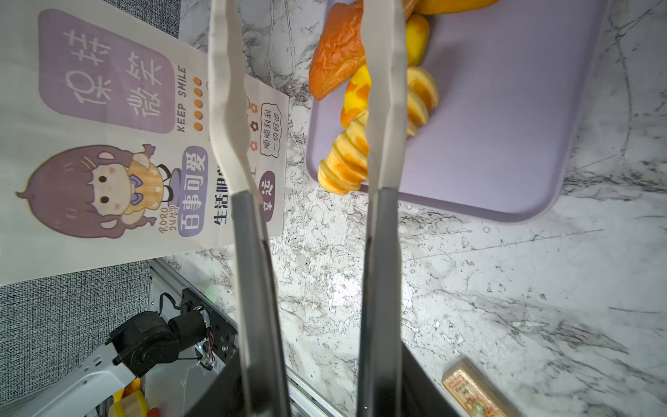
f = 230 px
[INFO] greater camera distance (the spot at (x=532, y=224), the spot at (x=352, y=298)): spot at (x=352, y=298)
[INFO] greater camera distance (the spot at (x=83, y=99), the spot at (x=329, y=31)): spot at (x=329, y=31)
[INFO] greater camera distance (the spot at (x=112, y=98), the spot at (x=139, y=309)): spot at (x=139, y=309)
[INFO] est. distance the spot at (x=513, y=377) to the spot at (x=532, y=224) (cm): 13.3
